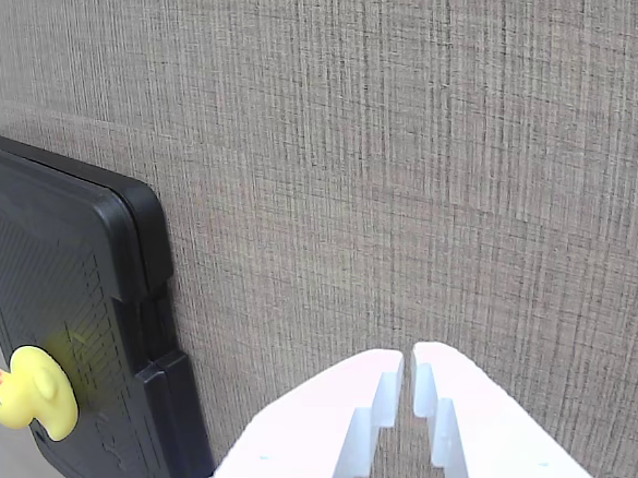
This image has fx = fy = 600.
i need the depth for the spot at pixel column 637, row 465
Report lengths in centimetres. 10.5 centimetres
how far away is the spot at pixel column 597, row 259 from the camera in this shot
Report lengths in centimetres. 9.4 centimetres
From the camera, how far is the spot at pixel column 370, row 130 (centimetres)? 11.1 centimetres
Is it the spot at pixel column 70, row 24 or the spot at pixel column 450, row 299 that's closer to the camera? the spot at pixel column 450, row 299
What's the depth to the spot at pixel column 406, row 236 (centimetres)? 11.6 centimetres
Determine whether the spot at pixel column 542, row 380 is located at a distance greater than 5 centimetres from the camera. yes
